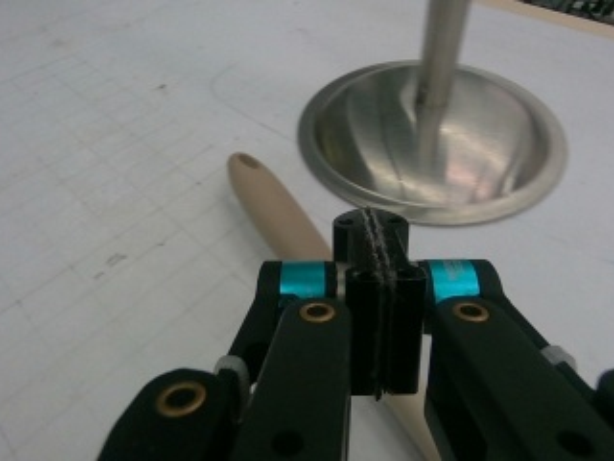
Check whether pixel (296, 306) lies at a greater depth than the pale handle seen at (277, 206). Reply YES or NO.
NO

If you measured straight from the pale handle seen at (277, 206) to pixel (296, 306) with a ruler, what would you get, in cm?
12.1 cm

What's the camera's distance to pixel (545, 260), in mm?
174 mm

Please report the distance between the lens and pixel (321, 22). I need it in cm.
33.7 cm

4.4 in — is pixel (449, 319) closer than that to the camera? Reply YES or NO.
YES

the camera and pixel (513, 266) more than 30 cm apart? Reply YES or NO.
NO

